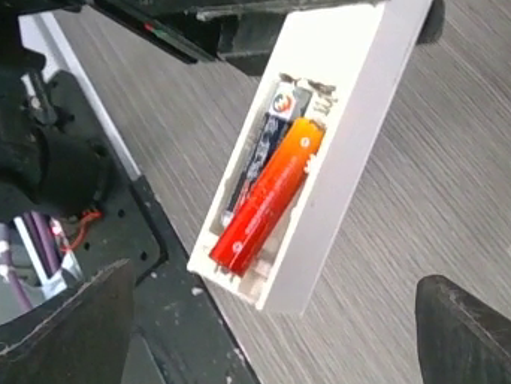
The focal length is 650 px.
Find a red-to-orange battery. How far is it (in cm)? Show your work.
Pixel: (278, 186)
Opposite edges: (224, 268), (317, 124)
Size in pixels = sqrt((317 - 224)**2 + (268 - 124)**2) = 171 px
Actual size ~ 4.2 cm
Depth = focal length * actual size / size in pixels = 650 * 4.2 / 171 = 16.0 cm
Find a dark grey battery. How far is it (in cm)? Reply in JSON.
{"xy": [292, 97], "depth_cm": 16.9}
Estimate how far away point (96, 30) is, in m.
0.537
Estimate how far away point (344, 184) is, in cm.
16.6
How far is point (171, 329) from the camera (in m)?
0.454
